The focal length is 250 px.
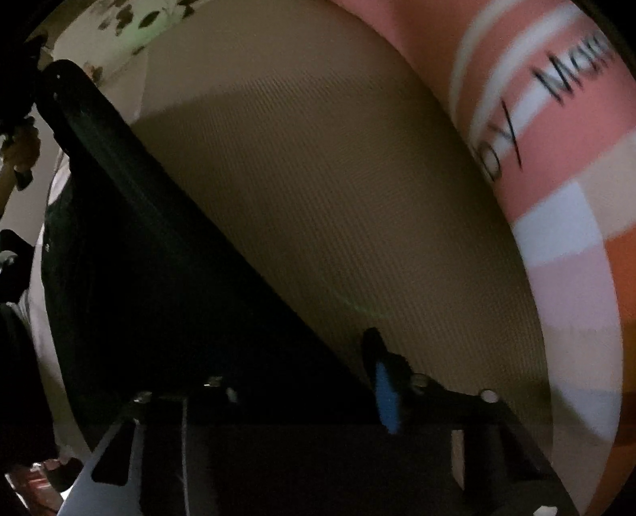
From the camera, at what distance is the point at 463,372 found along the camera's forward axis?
10.9 cm

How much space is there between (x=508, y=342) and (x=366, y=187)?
123mm

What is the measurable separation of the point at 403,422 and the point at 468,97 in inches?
5.93

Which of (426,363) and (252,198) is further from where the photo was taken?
(252,198)

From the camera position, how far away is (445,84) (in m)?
0.11

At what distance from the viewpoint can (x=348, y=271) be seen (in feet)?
0.42

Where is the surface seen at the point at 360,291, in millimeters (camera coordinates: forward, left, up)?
(127, -22, -17)

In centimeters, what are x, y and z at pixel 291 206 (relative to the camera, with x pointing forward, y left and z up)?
(14.0, 1.5, 3.0)

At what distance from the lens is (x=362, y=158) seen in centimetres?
13.6

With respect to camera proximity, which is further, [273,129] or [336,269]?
[273,129]

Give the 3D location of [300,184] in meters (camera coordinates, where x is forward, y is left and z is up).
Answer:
(0.141, 0.010, 0.043)

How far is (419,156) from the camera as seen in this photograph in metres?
0.13

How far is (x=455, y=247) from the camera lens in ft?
0.39

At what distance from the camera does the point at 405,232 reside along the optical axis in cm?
12.6

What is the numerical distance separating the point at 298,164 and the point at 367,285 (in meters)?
0.08

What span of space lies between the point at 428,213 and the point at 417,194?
1.2 cm

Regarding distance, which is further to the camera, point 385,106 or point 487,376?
point 385,106

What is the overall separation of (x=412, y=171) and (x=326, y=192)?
2.05 inches

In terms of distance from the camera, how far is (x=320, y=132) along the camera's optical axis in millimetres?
144

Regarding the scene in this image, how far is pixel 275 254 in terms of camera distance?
0.14 meters

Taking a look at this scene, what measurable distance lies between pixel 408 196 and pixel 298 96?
0.352 feet
